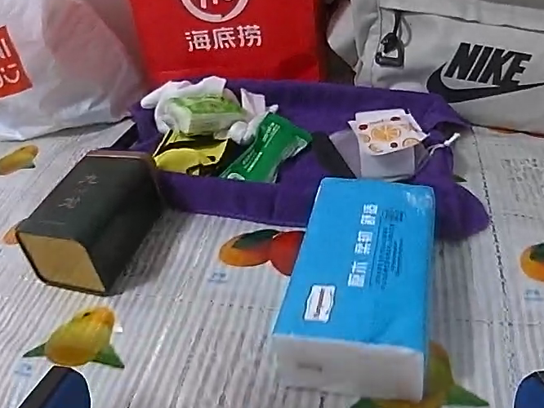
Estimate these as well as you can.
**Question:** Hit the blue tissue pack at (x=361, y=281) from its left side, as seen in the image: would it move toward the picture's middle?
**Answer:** no

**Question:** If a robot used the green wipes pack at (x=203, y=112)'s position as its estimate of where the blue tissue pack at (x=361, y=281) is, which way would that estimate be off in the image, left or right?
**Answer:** left

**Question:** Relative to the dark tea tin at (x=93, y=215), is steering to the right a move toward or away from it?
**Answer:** away from

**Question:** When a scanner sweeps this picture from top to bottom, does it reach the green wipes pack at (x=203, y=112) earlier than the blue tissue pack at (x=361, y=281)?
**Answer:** yes

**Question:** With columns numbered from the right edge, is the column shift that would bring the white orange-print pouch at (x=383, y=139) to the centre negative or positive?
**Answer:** positive

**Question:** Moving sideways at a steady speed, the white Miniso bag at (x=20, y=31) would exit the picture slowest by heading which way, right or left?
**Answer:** right

